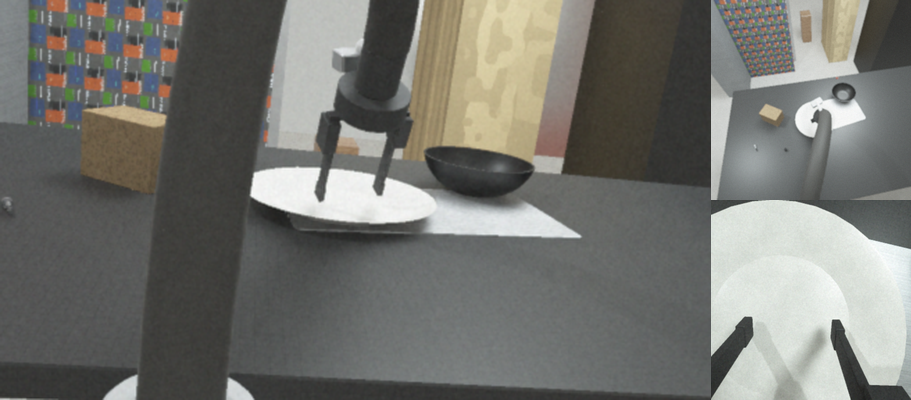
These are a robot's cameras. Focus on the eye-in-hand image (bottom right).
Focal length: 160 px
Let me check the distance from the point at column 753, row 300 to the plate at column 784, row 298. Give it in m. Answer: 0.031m
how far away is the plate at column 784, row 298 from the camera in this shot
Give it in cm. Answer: 16.5cm
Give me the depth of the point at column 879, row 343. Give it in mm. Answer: 164mm
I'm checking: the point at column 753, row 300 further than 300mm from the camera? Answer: no
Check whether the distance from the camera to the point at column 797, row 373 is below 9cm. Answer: no
